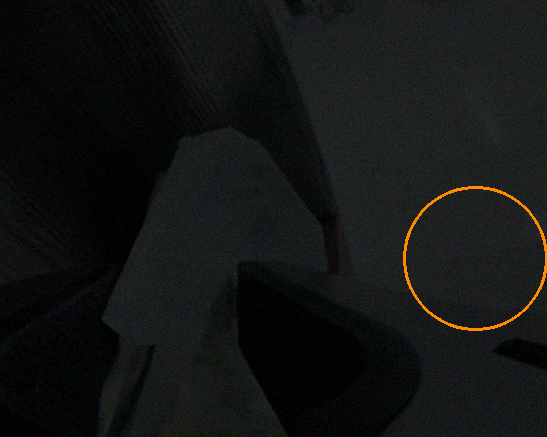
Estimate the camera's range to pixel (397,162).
Depth: 1.46 m.
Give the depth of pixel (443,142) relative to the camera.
1.42 m from the camera.
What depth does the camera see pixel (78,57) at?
Approximately 0.10 m.
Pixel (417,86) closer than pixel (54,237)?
No
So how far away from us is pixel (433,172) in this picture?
Depth: 1.38 m.
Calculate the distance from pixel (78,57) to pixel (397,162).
1.52 m or so.
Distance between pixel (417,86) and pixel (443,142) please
It comes to 0.40 m.
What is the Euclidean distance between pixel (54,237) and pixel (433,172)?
Approximately 1.50 m.
